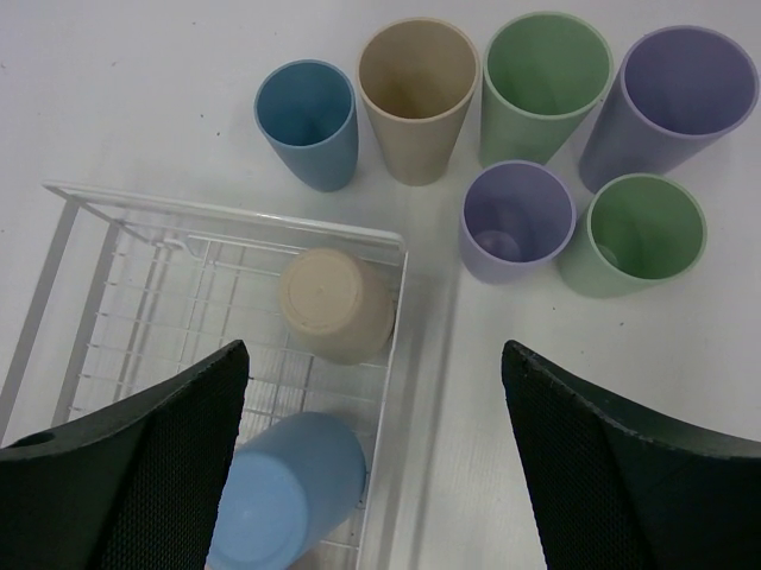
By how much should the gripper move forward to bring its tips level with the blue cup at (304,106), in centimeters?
29.8
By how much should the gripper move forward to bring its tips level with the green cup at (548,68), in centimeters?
28.5
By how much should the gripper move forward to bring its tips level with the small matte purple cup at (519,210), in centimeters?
21.3
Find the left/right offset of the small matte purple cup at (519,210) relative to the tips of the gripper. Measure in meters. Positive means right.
0.119
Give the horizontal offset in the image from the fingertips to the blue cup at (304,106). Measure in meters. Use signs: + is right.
-0.059
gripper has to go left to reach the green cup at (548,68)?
No.
